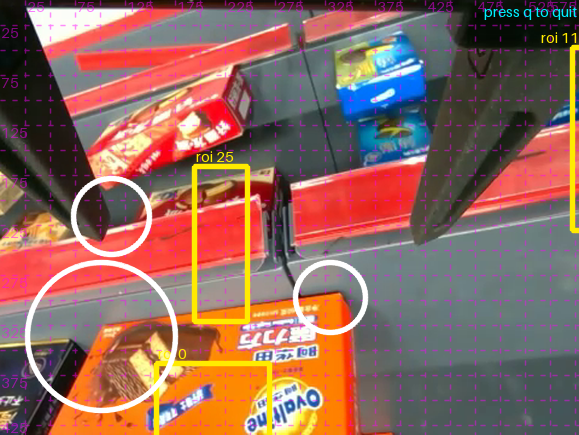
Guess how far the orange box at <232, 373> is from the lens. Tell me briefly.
220 millimetres or so.
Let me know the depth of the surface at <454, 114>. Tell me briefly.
About 91 millimetres.
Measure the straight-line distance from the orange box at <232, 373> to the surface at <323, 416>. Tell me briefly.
Straight line: 57 millimetres.
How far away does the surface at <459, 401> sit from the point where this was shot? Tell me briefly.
Looks like 331 millimetres.
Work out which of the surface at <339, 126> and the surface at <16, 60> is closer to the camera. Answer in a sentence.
The nearer one is the surface at <16, 60>.
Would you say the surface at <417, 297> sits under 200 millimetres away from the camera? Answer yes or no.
No
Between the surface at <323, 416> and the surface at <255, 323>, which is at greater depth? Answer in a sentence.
The surface at <255, 323> is farther.
